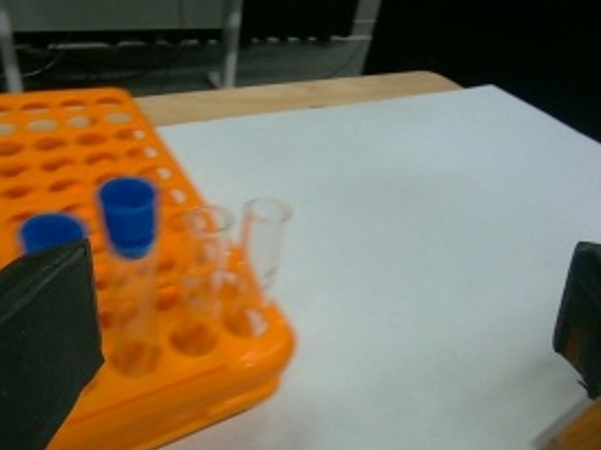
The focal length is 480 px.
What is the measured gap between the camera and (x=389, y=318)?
0.278 m

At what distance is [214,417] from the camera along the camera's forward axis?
195mm

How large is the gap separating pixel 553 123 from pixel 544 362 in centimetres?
38.8

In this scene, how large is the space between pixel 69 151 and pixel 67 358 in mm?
220

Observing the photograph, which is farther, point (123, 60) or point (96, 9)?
point (123, 60)

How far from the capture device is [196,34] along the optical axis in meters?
2.195

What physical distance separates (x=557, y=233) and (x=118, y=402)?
0.351 meters

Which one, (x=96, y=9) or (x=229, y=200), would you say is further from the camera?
(x=96, y=9)

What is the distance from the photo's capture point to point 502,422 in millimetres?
237

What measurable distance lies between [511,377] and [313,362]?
109mm

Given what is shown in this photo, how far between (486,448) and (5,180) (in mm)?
267

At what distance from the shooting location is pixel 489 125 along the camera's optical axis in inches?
20.86

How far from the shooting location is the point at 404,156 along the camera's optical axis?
0.439 metres

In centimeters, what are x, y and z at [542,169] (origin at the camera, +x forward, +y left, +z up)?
(47.0, -23.0, 5.3)

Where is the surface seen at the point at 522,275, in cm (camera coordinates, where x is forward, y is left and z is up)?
(33.4, -15.1, -3.5)

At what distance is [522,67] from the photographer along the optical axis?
3.642 ft

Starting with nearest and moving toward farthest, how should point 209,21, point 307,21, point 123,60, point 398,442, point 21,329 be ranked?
point 21,329
point 398,442
point 209,21
point 123,60
point 307,21

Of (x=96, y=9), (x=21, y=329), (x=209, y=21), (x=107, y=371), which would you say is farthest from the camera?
(x=209, y=21)

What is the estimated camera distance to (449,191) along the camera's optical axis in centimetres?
40.5

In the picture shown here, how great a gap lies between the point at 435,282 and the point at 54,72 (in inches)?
73.93

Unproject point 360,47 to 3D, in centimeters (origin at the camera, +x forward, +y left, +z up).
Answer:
(264.5, -31.9, 95.5)

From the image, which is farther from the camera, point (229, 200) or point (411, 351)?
point (229, 200)

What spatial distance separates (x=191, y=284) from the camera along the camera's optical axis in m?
0.166
